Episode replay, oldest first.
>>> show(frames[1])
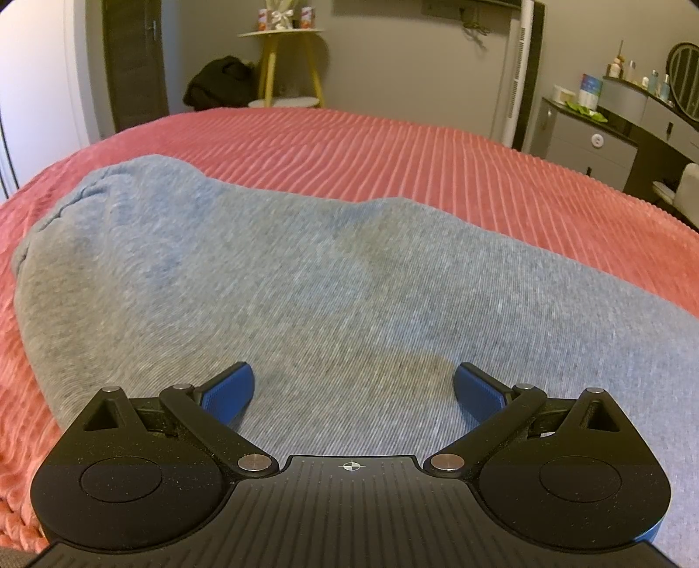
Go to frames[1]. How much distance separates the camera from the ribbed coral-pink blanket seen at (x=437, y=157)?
40.9 centimeters
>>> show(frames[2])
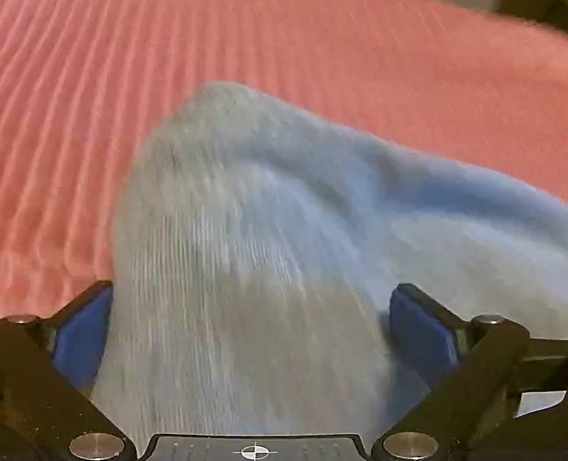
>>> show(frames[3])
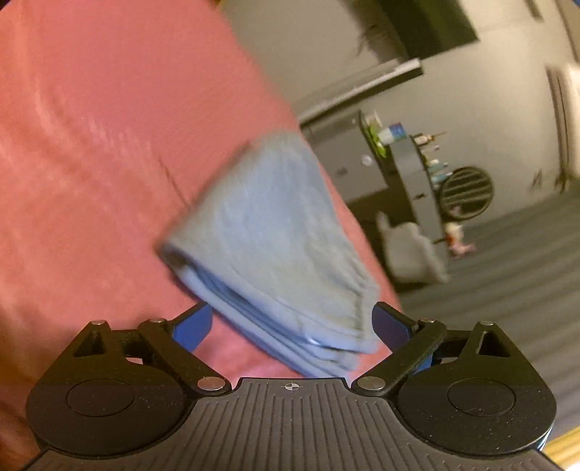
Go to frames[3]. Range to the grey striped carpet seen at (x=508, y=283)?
132.9 centimeters
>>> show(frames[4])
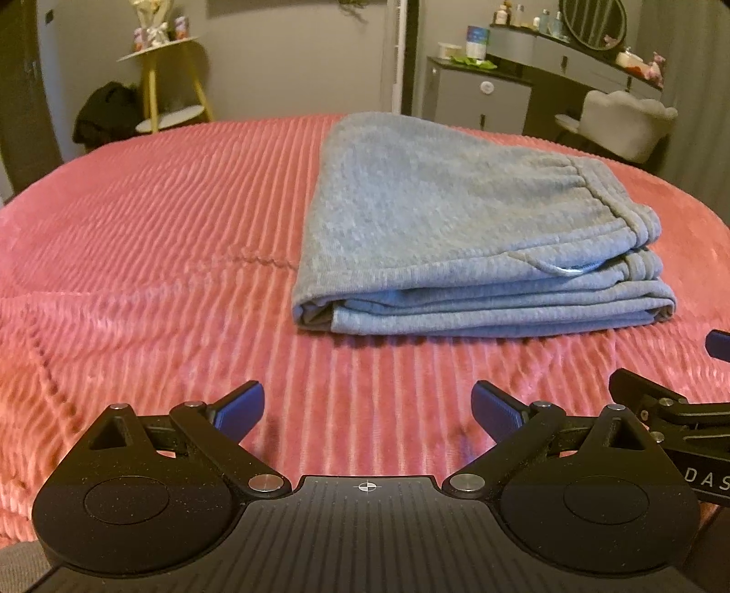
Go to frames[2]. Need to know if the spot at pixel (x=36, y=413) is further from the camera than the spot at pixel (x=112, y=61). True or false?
false
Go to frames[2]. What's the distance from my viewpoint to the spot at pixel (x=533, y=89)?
41.8 centimeters
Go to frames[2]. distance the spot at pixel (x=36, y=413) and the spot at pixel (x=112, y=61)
27.4 centimeters
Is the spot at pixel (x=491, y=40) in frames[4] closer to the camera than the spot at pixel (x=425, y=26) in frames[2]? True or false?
false
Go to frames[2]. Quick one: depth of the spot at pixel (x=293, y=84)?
32.7 centimeters
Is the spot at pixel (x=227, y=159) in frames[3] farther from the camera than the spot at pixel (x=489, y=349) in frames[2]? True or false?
true
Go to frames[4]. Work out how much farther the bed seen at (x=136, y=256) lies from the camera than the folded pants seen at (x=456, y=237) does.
4.0 centimeters
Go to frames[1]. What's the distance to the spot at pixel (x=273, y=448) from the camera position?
12.1 centimeters
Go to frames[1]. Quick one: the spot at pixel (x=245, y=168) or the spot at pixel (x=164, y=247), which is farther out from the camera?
the spot at pixel (x=245, y=168)
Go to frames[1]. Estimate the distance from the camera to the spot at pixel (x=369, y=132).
46.9 centimeters
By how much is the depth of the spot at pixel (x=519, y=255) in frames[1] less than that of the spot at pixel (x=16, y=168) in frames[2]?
3.3 centimeters
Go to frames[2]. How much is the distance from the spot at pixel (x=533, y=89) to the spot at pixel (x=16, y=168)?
40.5 centimeters
